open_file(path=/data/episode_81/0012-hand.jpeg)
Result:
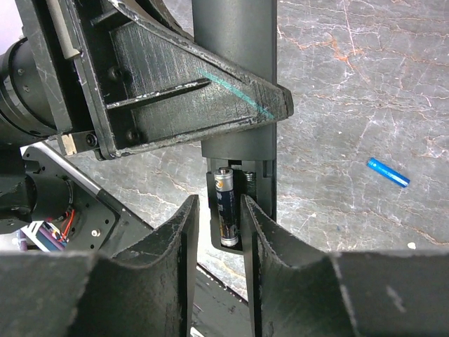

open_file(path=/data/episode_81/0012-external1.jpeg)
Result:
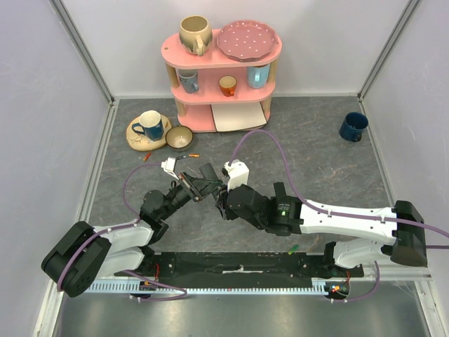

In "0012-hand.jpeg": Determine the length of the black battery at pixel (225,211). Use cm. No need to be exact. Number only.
4
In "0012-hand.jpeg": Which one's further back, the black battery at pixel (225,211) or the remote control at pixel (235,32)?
black battery
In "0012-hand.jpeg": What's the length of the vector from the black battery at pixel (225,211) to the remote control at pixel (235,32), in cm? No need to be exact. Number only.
8
